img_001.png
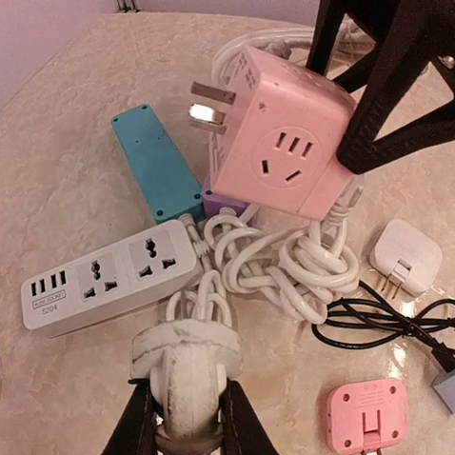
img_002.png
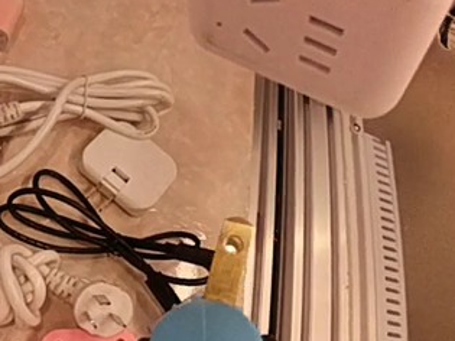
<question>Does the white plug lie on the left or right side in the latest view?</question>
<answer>Left</answer>
